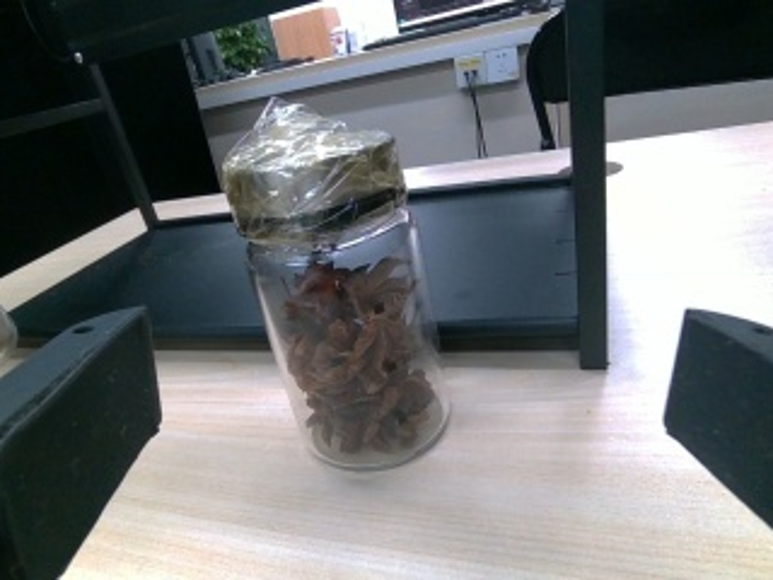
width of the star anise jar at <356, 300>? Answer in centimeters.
6.0 cm
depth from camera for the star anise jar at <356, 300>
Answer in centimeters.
18.5 cm
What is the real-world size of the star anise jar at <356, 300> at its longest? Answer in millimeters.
142 mm
